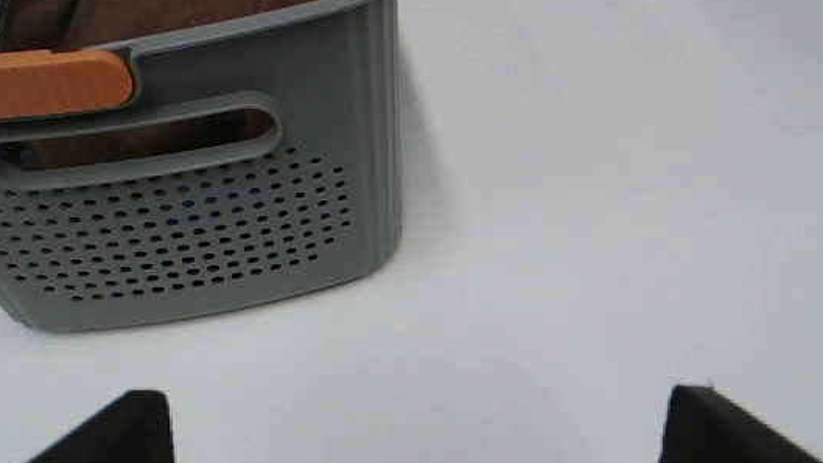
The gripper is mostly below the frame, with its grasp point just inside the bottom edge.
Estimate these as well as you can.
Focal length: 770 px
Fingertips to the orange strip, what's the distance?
Straight-line range from the fingertips to the orange strip: 0.228m.

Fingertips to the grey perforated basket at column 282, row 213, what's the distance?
Straight-line range from the fingertips to the grey perforated basket: 0.275m.

